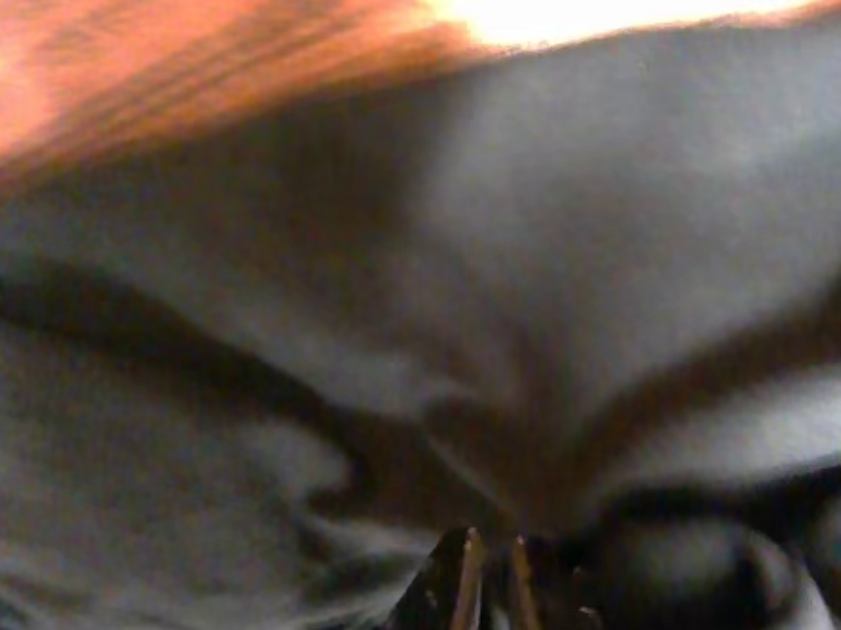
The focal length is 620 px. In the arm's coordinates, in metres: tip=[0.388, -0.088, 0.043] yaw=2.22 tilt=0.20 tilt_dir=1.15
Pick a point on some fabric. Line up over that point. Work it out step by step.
Fabric: pixel (583, 291)
Going straight down, the gripper lands at: (477, 396)
Error right in the picture ≈ 0.019 m
Error up in the picture ≈ 0.025 m
Picture right, in the arm's axes = (cos(yaw), sin(yaw)) = (cos(2.22), sin(2.22)) = (-0.605, 0.797)
Picture up, in the arm's axes = (-sin(yaw), cos(yaw)) = (-0.797, -0.605)
Move = error right × picture right + error up × picture up = 0.019 × (-0.605, 0.797) + 0.025 × (-0.797, -0.605) = (-0.031, 0.000) m
New position = tip + move = (0.388, -0.088) + (-0.031, 0.000) = (0.357, -0.088) m
Distance to move = √((-0.031)² + 0.000²) = 0.031 m
Lined up before the move (within 0.02 m)? 0.031 ≥ 0.02, so no
